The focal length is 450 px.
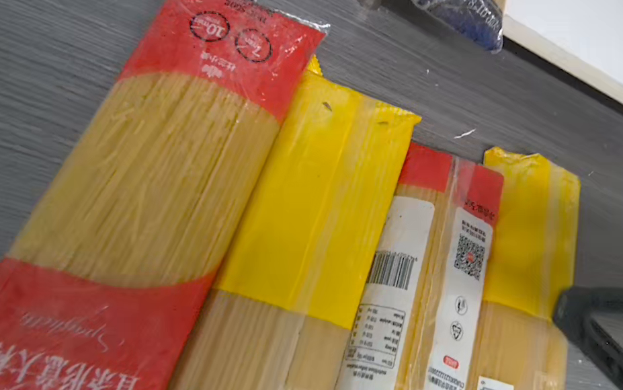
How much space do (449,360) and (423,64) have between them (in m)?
0.219

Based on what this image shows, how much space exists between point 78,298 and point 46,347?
0.80 inches

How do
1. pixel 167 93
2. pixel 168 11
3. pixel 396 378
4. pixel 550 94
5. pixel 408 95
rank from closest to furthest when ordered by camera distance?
pixel 396 378 → pixel 167 93 → pixel 168 11 → pixel 408 95 → pixel 550 94

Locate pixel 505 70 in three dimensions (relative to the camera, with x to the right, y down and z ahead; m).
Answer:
(0.176, -0.107, 0.383)

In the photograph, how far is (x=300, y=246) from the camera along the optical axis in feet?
0.844

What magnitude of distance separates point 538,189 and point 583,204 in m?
0.079

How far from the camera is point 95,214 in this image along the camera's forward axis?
0.790 ft

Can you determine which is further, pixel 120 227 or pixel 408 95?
pixel 408 95

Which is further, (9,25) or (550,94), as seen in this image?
(550,94)

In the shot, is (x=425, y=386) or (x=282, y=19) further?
(x=282, y=19)

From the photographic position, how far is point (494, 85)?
0.373 m

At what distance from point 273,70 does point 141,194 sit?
9.8 cm

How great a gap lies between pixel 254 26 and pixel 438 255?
6.70 inches

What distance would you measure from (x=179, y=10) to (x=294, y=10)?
84mm

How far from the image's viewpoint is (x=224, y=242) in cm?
25.1

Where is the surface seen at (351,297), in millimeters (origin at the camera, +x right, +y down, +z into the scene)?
(24, 53, 252)

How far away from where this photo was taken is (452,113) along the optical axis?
351 mm

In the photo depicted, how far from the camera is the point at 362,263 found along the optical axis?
26.0 centimetres

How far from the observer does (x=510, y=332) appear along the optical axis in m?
0.271

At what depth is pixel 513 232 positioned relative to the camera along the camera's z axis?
301 mm

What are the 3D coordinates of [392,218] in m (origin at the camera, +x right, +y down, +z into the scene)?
(0.053, 0.013, 0.278)

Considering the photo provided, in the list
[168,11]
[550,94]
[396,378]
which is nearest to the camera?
[396,378]

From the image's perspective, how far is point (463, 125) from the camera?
1.148 ft
